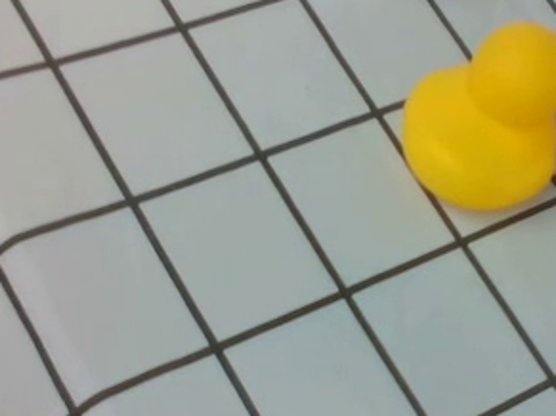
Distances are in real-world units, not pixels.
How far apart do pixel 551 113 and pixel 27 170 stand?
0.145 metres

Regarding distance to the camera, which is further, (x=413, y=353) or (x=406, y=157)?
(x=406, y=157)

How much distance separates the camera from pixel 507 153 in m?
0.324

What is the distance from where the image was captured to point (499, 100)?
320mm

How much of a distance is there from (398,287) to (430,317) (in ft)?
0.041

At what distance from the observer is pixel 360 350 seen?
1.011 feet

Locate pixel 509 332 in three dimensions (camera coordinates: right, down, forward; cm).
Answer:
(6.5, 3.5, 31.8)

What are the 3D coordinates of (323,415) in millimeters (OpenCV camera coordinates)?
(12, 54, 297)

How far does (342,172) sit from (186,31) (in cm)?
6.5

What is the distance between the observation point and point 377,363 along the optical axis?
0.307m

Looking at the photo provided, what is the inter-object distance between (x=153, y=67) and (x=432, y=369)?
12.2 cm

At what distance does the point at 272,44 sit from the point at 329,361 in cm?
10.7

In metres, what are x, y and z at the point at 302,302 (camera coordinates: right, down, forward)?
(0.007, 0.026, 0.314)

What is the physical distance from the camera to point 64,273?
31.0cm

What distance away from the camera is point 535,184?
1.078ft

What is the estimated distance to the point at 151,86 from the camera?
1.130ft

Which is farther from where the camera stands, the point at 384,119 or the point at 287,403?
the point at 384,119

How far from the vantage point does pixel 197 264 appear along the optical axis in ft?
1.034

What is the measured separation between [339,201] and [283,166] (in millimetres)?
19

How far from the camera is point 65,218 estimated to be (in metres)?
0.318
